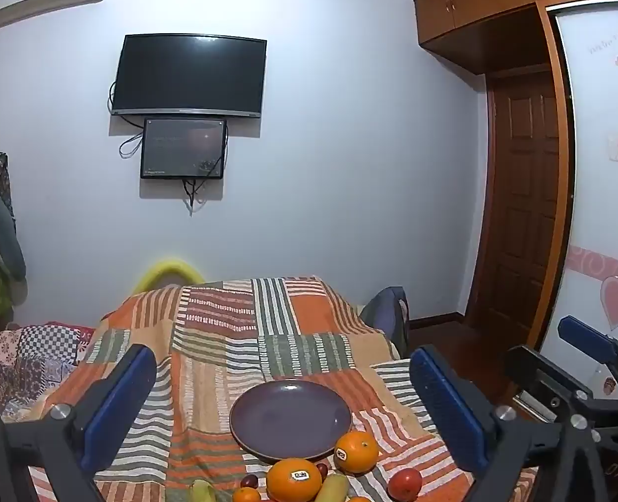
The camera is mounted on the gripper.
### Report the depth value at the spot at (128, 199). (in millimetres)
1267mm.

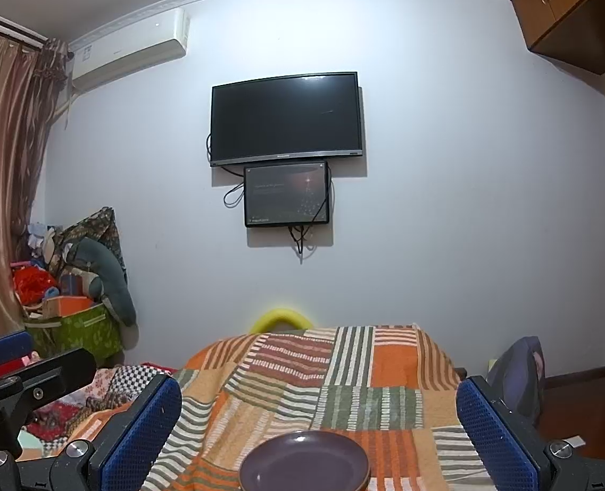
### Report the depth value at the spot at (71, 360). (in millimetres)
219mm.

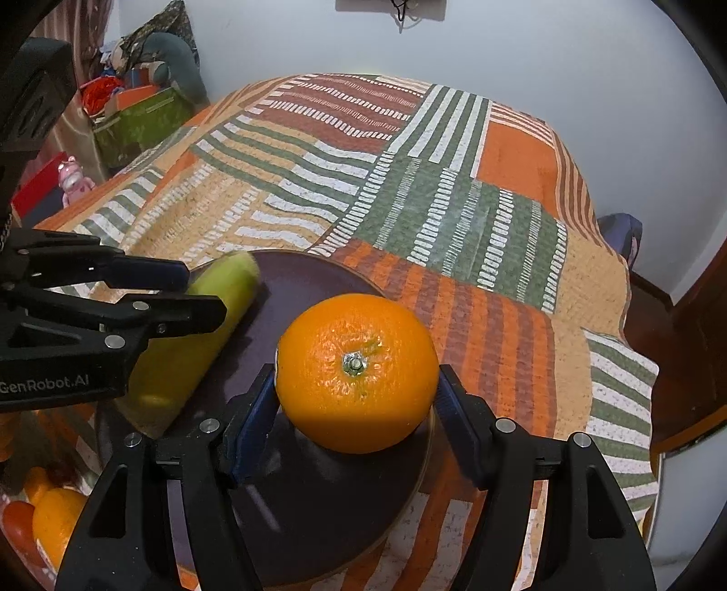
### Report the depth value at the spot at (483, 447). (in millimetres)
64mm.

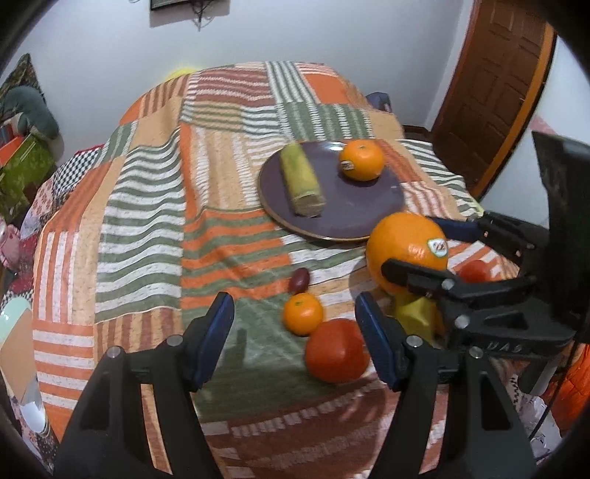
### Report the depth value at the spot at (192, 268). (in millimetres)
212mm.

